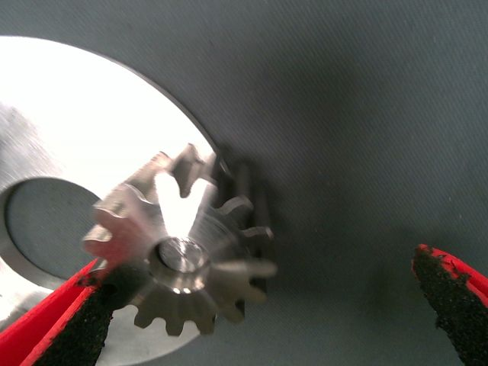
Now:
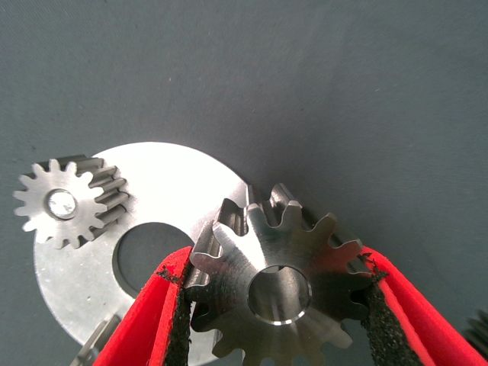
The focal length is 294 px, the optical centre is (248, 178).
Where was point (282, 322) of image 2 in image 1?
moved
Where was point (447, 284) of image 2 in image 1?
out of view
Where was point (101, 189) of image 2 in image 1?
out of view
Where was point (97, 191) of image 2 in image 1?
out of view
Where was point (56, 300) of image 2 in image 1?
out of view
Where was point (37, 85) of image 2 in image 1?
out of view
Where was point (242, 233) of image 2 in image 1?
moved
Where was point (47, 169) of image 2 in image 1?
out of view
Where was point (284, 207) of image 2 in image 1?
on the gripper
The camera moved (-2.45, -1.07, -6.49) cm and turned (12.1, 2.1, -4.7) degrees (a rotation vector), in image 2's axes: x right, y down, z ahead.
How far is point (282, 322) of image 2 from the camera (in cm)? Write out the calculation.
In image 1: it moved, so can't triangulate
Estimated depth ≈ 7.7 cm
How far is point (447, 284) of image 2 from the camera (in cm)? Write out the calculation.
In image 1: out of view, so can't triangulate
Estimated depth ≈ 18.3 cm
